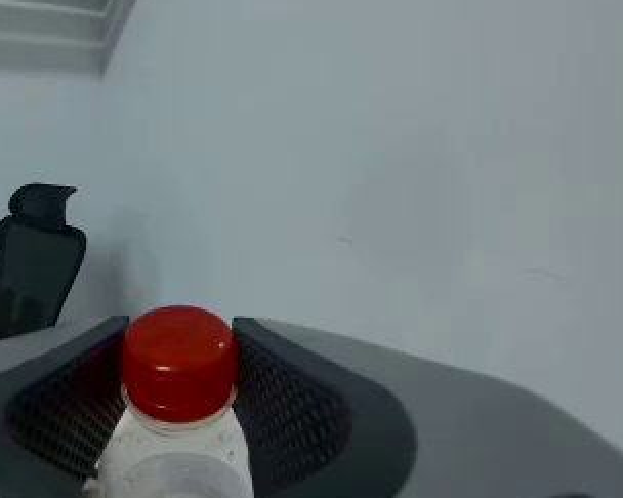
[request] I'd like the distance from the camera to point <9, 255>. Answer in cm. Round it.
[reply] Roughly 81 cm from the viewpoint.
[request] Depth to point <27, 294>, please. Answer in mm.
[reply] Roughly 804 mm from the viewpoint.
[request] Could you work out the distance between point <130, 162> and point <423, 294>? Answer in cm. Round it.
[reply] Best guess: 117 cm.
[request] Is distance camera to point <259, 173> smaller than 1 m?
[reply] Yes
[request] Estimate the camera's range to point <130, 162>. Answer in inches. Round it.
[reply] 44 in or so.
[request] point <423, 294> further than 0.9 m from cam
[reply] No
